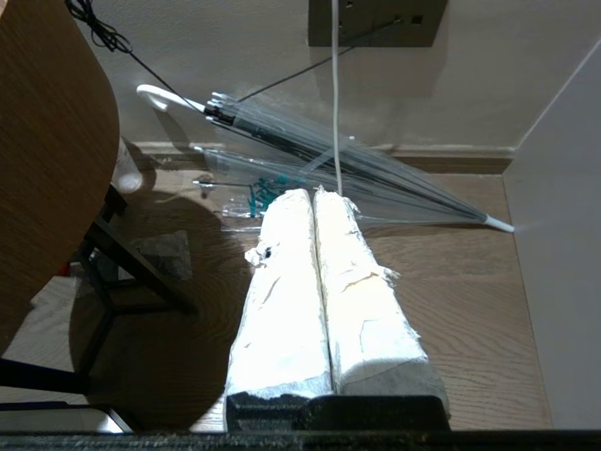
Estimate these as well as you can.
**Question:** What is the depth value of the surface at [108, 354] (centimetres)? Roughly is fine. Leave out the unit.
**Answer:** 72

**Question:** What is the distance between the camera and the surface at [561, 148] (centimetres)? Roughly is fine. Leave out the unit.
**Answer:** 64

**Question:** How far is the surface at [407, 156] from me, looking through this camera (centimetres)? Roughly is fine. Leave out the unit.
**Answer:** 82

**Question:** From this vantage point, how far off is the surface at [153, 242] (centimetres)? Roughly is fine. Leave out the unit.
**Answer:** 79

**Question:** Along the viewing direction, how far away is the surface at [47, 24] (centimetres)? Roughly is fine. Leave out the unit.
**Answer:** 25

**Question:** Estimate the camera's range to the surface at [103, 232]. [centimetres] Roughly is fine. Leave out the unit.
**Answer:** 40

